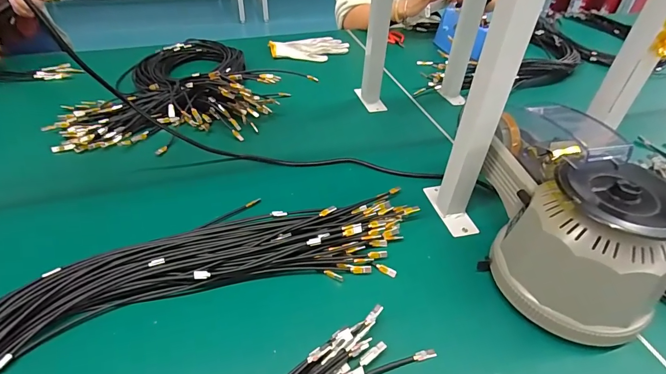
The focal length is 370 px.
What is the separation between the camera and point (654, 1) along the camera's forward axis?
403mm

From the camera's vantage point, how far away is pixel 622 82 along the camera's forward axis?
1.471 feet

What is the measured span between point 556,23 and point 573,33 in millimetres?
92

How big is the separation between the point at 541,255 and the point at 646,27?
28.3 cm

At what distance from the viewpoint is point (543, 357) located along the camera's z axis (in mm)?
372

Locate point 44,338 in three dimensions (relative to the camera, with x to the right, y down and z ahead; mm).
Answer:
(-288, 151, 371)

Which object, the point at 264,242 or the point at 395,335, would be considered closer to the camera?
the point at 395,335

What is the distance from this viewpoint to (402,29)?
3.759 feet

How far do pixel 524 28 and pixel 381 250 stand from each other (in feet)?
0.92

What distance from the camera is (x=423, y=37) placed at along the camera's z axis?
111.3cm

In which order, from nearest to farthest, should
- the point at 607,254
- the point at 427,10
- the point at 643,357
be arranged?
the point at 607,254, the point at 643,357, the point at 427,10

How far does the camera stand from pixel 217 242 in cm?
45.1

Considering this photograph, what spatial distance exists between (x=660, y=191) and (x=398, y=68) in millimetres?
636

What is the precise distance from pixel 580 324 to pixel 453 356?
0.12 m

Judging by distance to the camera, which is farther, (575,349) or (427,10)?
(427,10)

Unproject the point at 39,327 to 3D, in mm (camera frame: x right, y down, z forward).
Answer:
(-296, 142, 376)

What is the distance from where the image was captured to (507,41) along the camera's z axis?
1.207 ft

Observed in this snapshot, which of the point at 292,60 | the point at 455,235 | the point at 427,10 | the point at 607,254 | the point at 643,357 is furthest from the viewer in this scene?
the point at 427,10

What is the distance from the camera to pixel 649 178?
0.37 metres

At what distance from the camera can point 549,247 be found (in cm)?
36.3

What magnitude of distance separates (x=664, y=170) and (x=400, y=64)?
22.04 inches

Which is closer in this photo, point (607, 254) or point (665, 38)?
point (607, 254)

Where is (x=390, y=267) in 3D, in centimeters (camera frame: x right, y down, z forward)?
(6.9, 9.7, 45.1)
